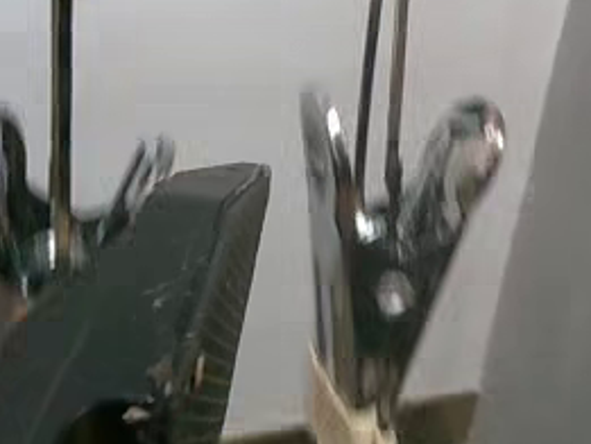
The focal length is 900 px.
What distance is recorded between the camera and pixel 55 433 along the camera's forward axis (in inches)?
2.53

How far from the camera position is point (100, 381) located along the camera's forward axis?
6.7cm

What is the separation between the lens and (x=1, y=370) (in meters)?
0.07

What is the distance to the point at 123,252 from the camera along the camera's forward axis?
0.265 ft

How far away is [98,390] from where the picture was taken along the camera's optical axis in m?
0.07

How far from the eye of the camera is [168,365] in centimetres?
6.7

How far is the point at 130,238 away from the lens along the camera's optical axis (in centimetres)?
8.3

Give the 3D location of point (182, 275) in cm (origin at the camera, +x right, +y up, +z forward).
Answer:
(-0.9, -0.4, 7.7)

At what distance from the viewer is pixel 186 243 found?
0.08 meters

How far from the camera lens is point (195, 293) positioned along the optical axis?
7.4 cm

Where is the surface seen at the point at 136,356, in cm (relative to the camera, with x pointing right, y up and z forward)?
(-1.1, -1.0, 6.8)
